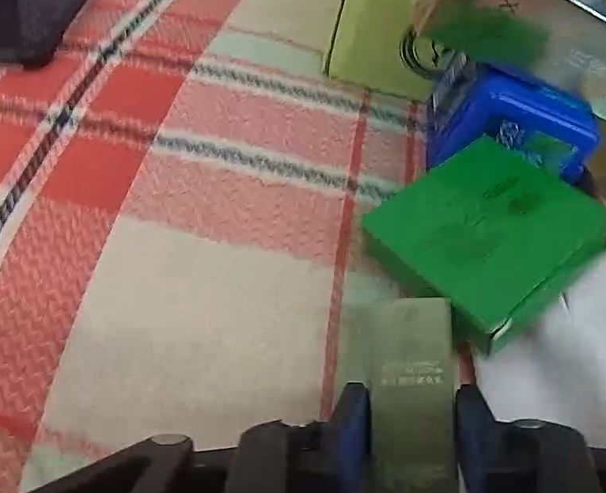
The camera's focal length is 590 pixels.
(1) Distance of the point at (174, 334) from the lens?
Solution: around 17.1 cm
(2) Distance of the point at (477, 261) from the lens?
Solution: around 17.3 cm
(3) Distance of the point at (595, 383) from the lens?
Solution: around 15.8 cm
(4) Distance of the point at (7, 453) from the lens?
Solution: around 13.7 cm
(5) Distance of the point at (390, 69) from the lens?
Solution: around 25.4 cm
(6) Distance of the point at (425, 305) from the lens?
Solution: around 15.3 cm
